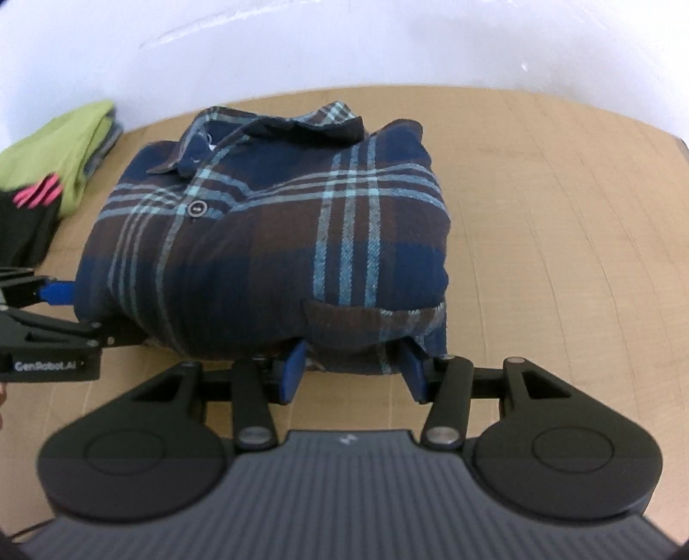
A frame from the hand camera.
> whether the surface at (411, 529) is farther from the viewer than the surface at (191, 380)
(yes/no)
no
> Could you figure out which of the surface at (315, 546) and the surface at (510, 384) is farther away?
the surface at (510, 384)
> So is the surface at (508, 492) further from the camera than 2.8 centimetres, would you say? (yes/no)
yes
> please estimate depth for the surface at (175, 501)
The camera is 4.0 centimetres from the surface at (175, 501).
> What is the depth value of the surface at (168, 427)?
Estimated at 5.8 centimetres.
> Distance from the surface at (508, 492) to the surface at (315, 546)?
Just about 3.3 centimetres.
